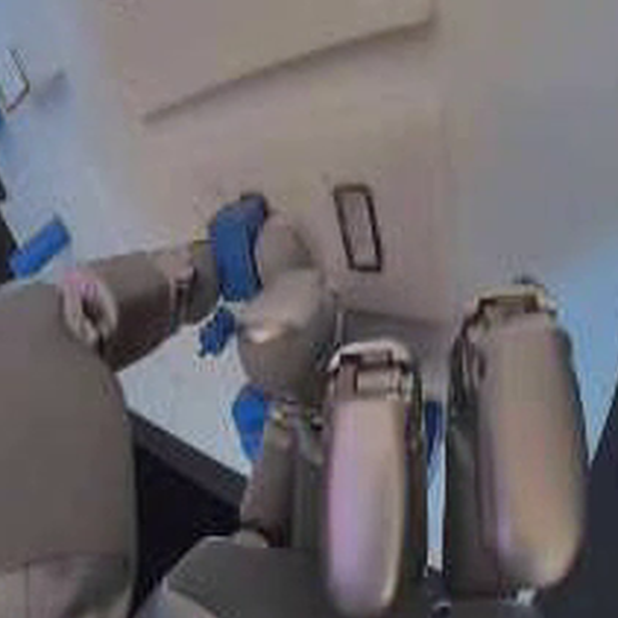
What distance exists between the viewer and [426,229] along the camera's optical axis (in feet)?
0.345

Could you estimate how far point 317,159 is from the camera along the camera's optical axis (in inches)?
4.28

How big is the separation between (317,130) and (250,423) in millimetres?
132

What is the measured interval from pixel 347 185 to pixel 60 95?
0.473ft

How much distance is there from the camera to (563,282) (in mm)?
97

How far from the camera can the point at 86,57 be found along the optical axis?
128mm

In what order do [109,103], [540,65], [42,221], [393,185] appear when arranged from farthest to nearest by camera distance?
1. [42,221]
2. [109,103]
3. [393,185]
4. [540,65]

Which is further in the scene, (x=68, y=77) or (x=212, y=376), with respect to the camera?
(x=212, y=376)

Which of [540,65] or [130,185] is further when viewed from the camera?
[130,185]

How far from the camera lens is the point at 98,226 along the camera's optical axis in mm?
190

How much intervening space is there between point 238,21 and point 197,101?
0.115 feet

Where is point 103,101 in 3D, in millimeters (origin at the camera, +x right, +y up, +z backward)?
(-82, 70, -140)

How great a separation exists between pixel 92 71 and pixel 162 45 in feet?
0.171

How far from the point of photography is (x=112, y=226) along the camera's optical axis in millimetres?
183

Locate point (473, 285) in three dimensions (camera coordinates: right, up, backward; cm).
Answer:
(4.8, 0.5, -11.2)

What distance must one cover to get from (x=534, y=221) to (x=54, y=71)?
0.182 meters

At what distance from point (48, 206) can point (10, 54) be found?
0.100 m

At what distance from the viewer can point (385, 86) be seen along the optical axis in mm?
94

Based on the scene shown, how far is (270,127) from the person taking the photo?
0.113 m

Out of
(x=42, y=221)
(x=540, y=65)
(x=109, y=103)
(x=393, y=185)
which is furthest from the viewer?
(x=42, y=221)

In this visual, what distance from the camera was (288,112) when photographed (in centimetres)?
10.9

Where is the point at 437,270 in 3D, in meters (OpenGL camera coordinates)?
(0.036, 0.008, -0.110)
